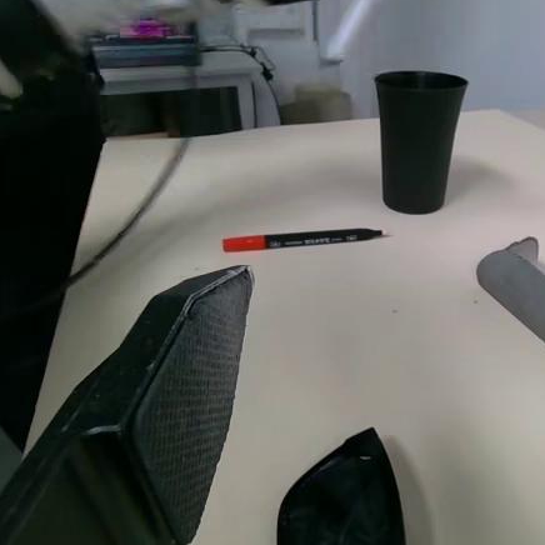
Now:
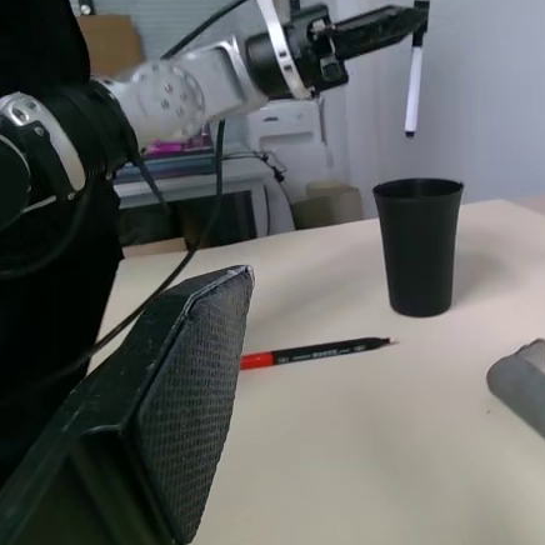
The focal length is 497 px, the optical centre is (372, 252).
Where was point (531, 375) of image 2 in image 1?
[521, 268]
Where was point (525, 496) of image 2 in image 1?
[506, 374]
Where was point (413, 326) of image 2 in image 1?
[405, 221]
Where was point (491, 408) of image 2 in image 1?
[478, 298]
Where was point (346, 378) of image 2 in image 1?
[338, 264]
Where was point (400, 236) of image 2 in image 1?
[399, 129]
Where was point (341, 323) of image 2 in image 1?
[334, 214]
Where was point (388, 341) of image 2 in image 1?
[380, 233]
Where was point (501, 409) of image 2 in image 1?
[488, 300]
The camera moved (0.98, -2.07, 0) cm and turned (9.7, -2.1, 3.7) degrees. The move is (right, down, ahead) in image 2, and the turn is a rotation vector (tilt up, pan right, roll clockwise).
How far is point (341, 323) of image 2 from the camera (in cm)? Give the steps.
In image 1: (334, 214)
Lens distortion: small
Corrected for the turn = (334, 214) rotated by (-9.7, 2.1, -3.7) degrees = (353, 300)
Shift in y = 300 - 323 = -23 px
Pixels from centre = 300 - 252 = 48 px
Depth = (focal length * move down - pixels from centre * move ahead) / shift = (497 * (-2.07) - 48 * 0) / (-23) = (-1028.79 - 0) / (-23) = -1028.79 / (-23) = 44.7 cm
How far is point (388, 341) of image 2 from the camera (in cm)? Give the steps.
In image 1: (380, 233)
Lens distortion: small
Corrected for the turn = (380, 233) rotated by (-9.7, 2.1, -3.7) degrees = (400, 316)
Shift in y = 316 - 341 = -25 px
Pixels from centre = 316 - 252 = 64 px
Depth = (focal length * move down - pixels from centre * move ahead) / shift = (497 * (-2.07) - 64 * 0) / (-25) = (-1028.79 - 0) / (-25) = -1028.79 / (-25) = 41.2 cm
